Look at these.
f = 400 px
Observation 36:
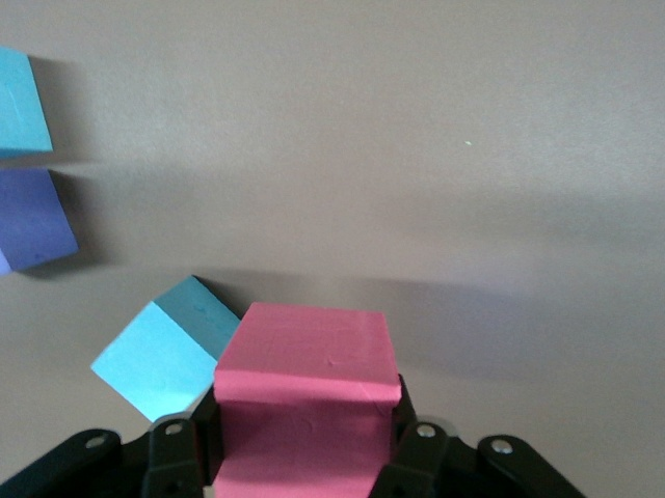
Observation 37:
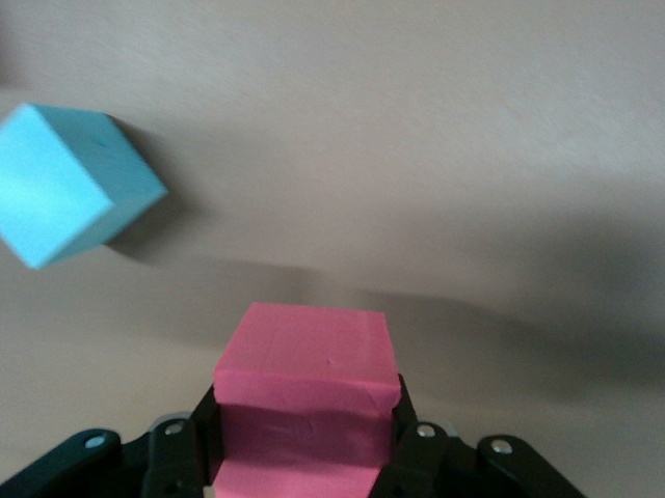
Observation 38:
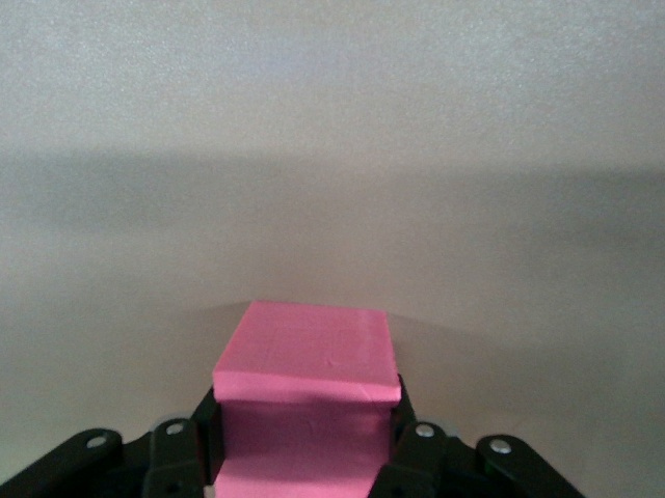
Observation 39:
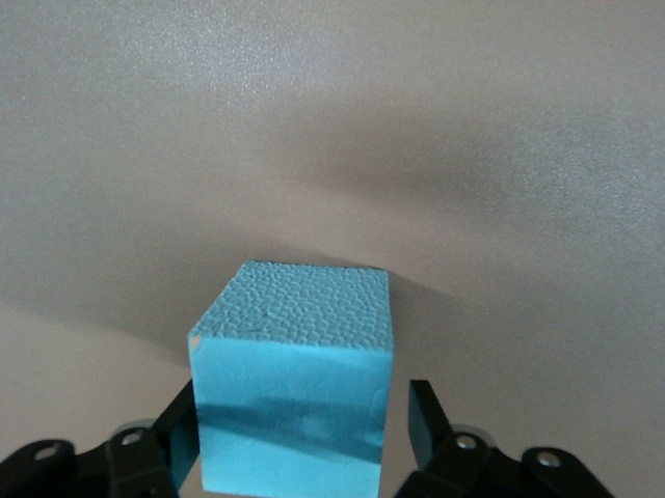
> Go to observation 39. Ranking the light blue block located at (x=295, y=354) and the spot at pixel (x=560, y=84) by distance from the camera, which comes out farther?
the spot at pixel (x=560, y=84)
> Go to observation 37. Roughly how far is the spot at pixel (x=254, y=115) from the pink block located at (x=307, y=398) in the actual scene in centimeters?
17.1 centimeters
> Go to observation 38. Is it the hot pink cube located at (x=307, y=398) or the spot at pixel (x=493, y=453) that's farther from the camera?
the hot pink cube located at (x=307, y=398)
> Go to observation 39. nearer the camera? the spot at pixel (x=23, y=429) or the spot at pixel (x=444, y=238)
the spot at pixel (x=444, y=238)
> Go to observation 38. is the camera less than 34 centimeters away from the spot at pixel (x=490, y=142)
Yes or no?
yes
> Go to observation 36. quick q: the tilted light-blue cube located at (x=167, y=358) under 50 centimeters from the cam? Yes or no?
yes
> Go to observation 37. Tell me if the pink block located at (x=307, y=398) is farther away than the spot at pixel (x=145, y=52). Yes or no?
no
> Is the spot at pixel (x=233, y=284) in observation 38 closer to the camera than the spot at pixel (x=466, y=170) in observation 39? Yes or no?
no
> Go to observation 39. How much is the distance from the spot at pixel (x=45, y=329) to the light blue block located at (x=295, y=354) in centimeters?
14.7 centimeters
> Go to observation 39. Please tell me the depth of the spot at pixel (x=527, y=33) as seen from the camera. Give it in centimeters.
13.4 centimeters
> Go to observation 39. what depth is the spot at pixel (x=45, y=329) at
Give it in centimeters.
18.9 centimeters
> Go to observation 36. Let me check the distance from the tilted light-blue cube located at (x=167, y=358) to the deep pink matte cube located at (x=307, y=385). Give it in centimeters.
13.8 centimeters
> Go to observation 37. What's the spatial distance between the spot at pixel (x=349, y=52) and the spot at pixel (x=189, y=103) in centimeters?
9.7 centimeters
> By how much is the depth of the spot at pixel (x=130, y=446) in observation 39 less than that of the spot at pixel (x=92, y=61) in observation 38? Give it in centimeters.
4.6 centimeters
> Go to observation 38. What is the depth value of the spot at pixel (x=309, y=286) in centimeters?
17.6 centimeters
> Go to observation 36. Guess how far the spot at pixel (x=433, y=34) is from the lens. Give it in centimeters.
24.5 centimeters
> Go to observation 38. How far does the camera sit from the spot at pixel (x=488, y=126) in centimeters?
15.1 centimeters
